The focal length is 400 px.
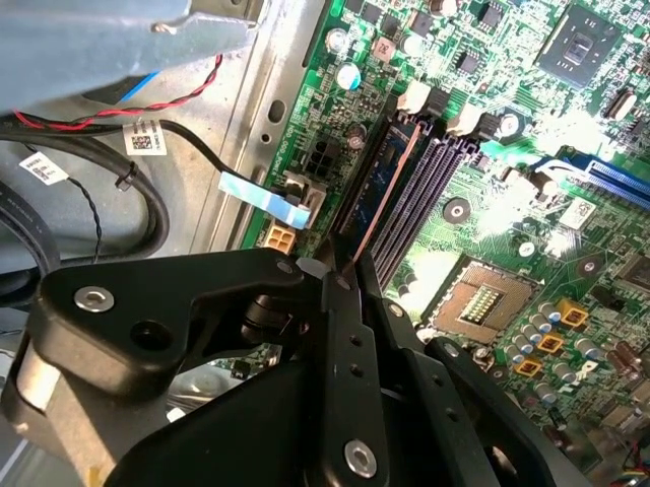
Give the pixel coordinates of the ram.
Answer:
(391, 172)

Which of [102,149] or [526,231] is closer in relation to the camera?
[102,149]

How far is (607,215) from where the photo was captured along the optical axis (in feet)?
0.588

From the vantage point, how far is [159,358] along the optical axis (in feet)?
0.208

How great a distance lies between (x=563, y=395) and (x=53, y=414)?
0.257 meters

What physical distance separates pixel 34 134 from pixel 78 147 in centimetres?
1.3

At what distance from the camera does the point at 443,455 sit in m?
0.065

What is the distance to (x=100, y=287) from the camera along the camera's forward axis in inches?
2.78

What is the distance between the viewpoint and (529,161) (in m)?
0.165

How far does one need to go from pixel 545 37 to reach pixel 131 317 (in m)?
0.160

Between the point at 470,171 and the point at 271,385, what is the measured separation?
0.418 ft

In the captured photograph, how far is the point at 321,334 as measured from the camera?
9.0 centimetres

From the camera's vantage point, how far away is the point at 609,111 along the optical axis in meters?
0.157

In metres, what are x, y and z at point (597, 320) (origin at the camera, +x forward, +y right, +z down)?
(0.209, 0.144, 0.041)

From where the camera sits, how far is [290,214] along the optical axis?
14.7cm

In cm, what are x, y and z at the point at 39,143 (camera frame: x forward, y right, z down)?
(13.7, -9.8, -3.4)

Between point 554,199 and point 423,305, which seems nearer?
point 554,199

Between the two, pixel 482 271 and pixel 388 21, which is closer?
pixel 388 21
